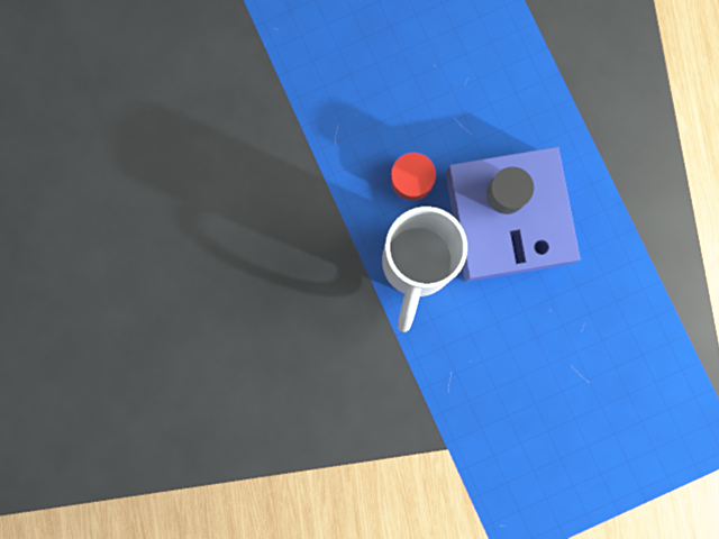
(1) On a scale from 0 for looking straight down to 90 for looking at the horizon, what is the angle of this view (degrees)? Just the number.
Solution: 5
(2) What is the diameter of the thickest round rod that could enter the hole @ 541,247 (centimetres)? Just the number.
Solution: 1.4
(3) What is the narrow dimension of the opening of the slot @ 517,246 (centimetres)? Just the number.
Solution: 0.9
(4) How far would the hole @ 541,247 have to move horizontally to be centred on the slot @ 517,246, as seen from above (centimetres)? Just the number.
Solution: 2.1
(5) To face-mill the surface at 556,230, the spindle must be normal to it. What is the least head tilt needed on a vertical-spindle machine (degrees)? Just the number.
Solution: 0
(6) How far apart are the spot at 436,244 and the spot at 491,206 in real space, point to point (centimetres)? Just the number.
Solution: 6.7
